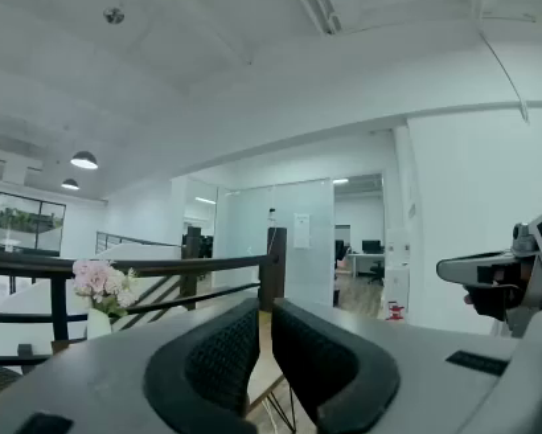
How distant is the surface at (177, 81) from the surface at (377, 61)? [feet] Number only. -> 9.6
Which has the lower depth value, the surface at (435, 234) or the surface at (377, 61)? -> surface at (435, 234)
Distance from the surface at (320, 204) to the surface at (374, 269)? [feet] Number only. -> 10.2
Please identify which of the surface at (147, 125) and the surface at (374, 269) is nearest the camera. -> surface at (147, 125)
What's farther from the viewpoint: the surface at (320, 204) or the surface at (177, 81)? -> surface at (320, 204)
